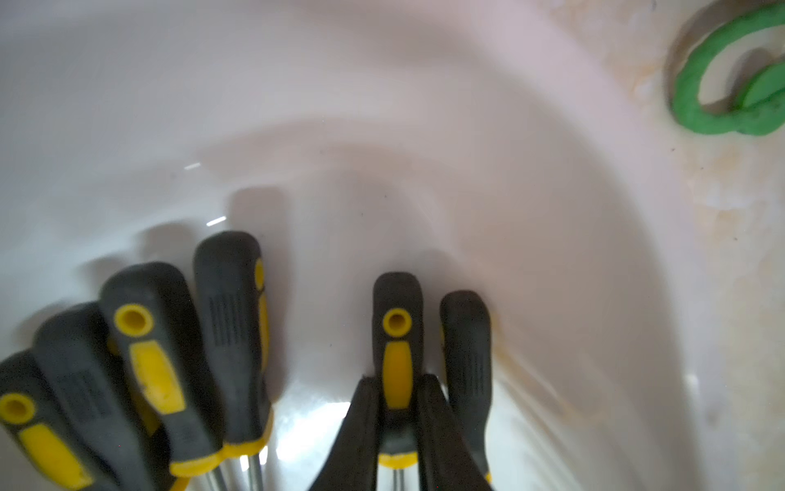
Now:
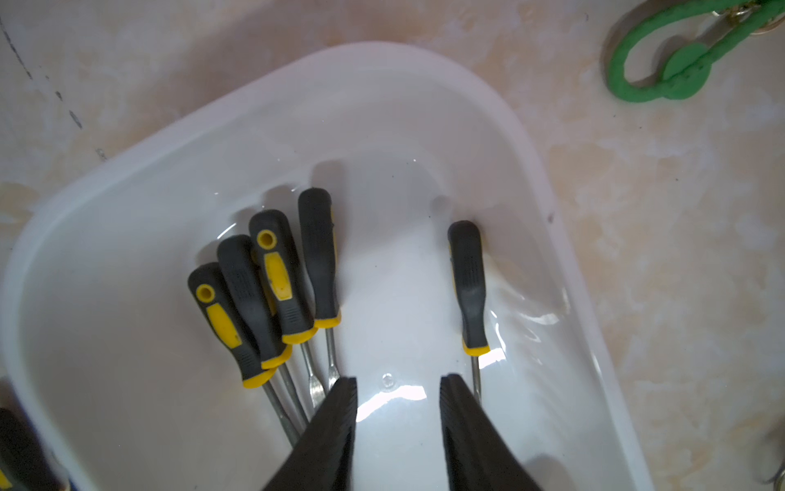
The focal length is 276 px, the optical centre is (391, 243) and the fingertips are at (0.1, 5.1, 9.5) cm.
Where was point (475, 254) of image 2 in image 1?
[481, 347]
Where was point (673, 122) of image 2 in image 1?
[741, 164]
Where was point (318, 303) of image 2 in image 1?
[229, 418]
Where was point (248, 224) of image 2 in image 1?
[100, 293]
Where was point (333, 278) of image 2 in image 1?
[258, 373]
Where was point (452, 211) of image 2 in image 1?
[450, 272]
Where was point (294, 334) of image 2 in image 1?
[191, 462]
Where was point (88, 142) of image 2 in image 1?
out of view
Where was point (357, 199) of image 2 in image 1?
[307, 244]
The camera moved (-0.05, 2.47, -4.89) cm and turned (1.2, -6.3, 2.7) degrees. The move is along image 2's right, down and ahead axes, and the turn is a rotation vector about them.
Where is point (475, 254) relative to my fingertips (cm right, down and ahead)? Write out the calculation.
Same point in image 1: (481, 347)
Lens distortion: small
Corrected for the turn = (481, 347) rotated by (-1.2, 6.3, -2.7) degrees = (522, 353)
Parallax in y = 353 - 254 = 99 px
Pixels from centre = 353 - 243 = 110 px
Depth = (focal length * move down - pixels from centre * move ahead) / parallax = (276 * 2.47 - 110 * (-4.89)) / 99 = (681.72 - (-537.9)) / 99 = 1219.62 / 99 = 12.3 cm
Right of the camera = (x - centre x) * depth / focal length = (475 - 391) * 12.3 / 276 = 3.7 cm
Down from the camera = (y - centre y) * depth / focal length = (254 - 243) * 12.3 / 276 = 0.5 cm
Offset = (right, down, depth) - fingertips = (3.7, 0.5, 12.3) - (0.1, 5.1, 9.5) = (3.6, -4.6, 2.8) cm
Between the fingers? no
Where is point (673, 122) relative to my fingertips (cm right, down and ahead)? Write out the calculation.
Same point in image 1: (741, 164)
Lens distortion: small
Corrected for the turn = (741, 164) rotated by (-1.2, 6.3, -2.7) degrees = (825, 138)
Parallax in x = 825 - 673 = 152 px
Pixels from centre = 825 - 391 = 434 px
Depth = (focal length * move right - pixels from centre * move ahead) / parallax = (276 * (-0.05) - 434 * (-4.89)) / 152 = (-13.8 - (-2122.26)) / 152 = 2108.46 / 152 = 13.9 cm
Right of the camera: about 14.3 cm
Down from the camera: about -5.7 cm
Offset = (right, down, depth) - fingertips = (14.3, -5.7, 13.9) - (0.1, 5.1, 9.5) = (14.2, -10.8, 4.4) cm
Between the fingers? no
